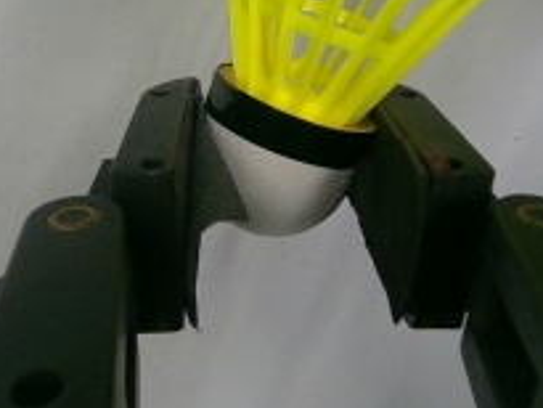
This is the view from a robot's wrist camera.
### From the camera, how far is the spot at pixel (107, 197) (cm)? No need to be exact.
8 cm

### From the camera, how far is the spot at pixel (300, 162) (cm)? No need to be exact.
9 cm

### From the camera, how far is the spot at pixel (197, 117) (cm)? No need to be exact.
10 cm

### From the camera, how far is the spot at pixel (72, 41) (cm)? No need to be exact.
14 cm

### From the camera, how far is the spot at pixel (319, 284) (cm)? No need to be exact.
16 cm

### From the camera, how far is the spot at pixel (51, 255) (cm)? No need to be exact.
7 cm

